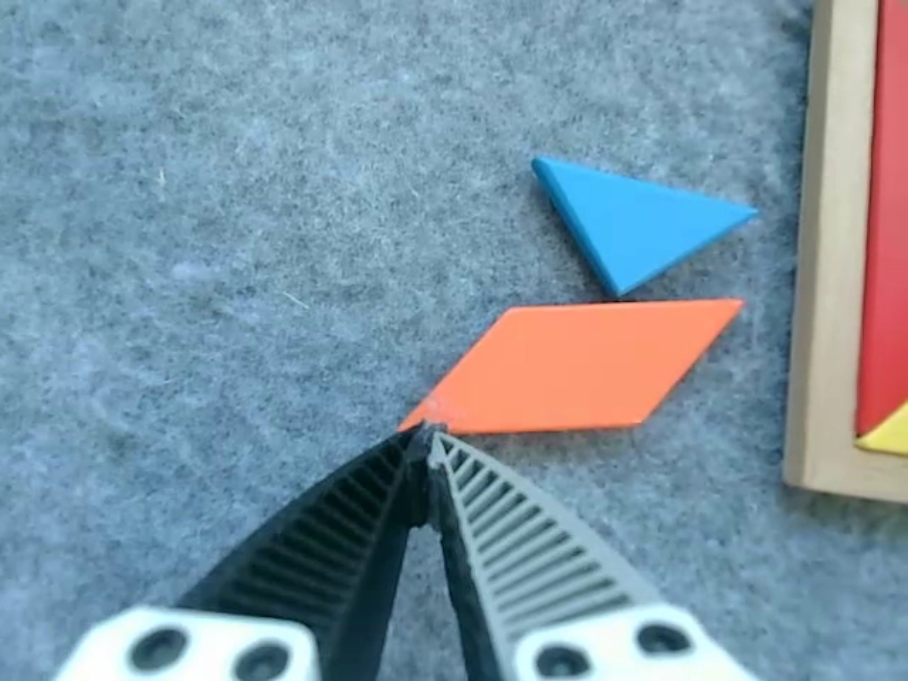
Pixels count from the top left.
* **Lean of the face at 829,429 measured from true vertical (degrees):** 88
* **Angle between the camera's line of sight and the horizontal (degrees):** 84
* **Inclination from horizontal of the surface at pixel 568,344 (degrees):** 2
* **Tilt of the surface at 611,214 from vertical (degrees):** 86
